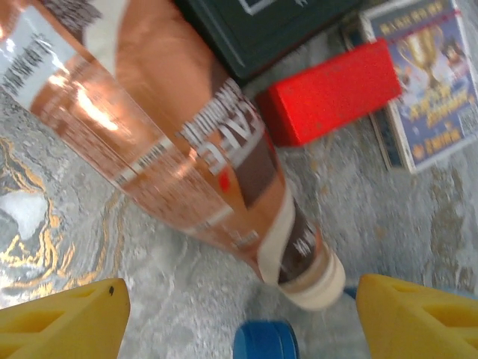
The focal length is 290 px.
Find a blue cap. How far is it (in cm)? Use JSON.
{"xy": [261, 339], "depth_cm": 13.0}
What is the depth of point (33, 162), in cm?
12.8
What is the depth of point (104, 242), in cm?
13.9
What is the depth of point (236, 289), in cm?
15.7
